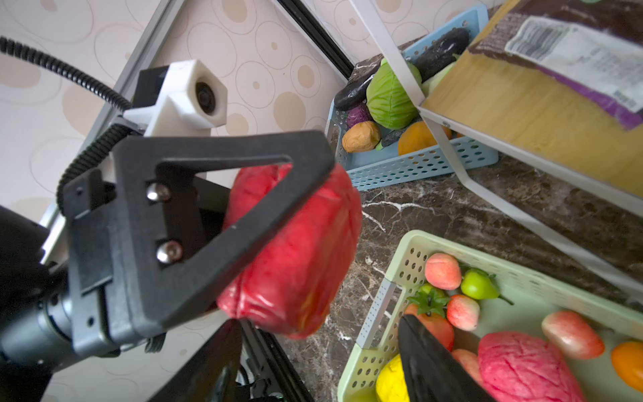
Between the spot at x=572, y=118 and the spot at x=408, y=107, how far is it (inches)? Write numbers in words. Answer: Nine inches.
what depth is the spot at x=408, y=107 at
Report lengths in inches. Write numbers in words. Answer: Fourteen inches.
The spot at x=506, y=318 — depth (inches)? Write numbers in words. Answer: Nine inches.
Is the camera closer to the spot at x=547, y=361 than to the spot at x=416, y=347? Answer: No.
